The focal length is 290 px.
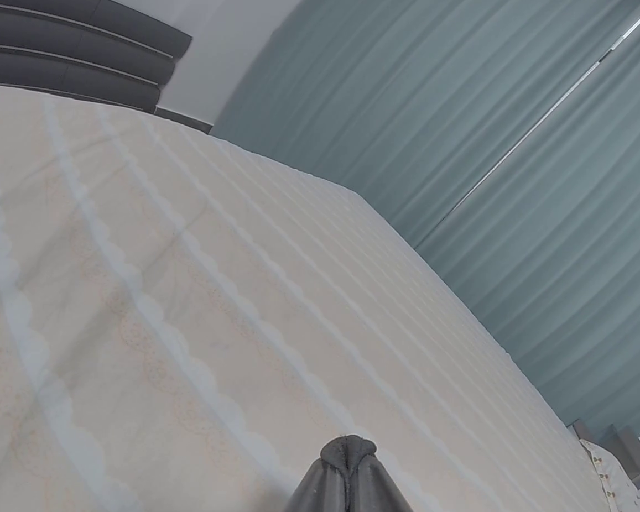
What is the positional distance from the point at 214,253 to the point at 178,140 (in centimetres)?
27.7

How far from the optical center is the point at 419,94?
53.33 inches

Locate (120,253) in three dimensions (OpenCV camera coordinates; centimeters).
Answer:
(-14.4, -0.7, 18.9)

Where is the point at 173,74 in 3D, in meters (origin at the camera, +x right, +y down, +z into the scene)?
(-0.905, -1.144, 1.582)

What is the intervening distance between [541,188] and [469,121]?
0.464 metres

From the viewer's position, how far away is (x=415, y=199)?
4.579ft

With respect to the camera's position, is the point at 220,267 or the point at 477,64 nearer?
the point at 220,267

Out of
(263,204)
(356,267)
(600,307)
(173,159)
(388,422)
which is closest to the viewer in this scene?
(388,422)

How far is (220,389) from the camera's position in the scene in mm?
156

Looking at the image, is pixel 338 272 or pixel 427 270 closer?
pixel 338 272

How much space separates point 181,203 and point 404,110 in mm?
1426

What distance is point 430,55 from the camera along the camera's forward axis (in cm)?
131.0

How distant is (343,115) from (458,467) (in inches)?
65.91

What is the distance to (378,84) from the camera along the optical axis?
145.2 centimetres

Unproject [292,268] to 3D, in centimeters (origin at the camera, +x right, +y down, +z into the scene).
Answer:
(-3.2, 1.4, 33.2)

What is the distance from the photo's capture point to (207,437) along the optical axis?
0.416ft

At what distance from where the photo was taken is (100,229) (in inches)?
7.54

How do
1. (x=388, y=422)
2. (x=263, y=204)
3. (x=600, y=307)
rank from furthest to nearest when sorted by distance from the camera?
(x=600, y=307) > (x=263, y=204) > (x=388, y=422)

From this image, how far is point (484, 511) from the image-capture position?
0.185 m

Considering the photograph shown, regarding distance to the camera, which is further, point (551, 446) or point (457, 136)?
point (457, 136)

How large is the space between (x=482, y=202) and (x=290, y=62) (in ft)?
4.698

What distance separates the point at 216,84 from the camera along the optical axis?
5.969 feet

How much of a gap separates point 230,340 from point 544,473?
1.956ft
